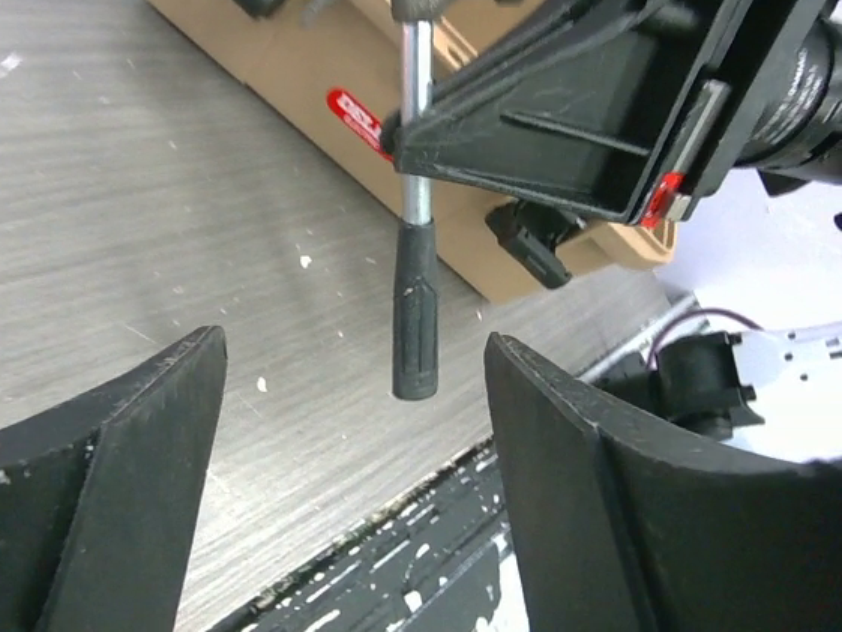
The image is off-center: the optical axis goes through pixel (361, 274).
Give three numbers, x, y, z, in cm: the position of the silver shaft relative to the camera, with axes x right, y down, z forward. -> (1.6, -6.8, 16.7)
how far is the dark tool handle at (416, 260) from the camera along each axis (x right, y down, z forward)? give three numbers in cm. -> (1.9, -0.5, 20.6)
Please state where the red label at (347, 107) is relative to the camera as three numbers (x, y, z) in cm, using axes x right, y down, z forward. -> (-1.1, -12.7, 44.9)
